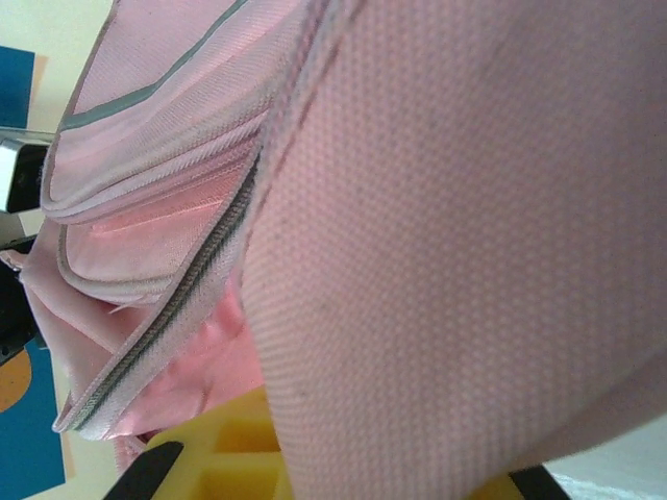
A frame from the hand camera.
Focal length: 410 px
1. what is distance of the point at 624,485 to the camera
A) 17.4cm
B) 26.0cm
A) 17.4cm
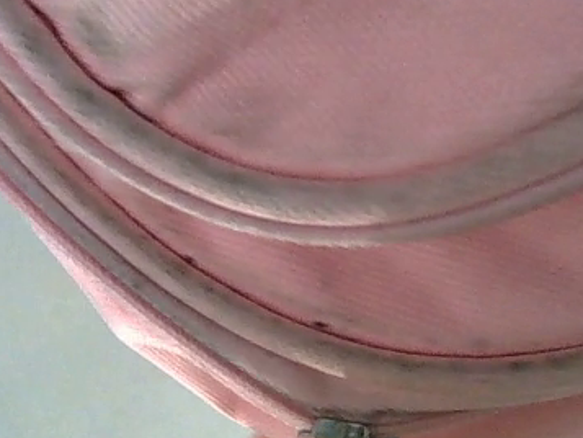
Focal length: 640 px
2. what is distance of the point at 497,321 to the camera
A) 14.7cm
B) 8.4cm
B) 8.4cm
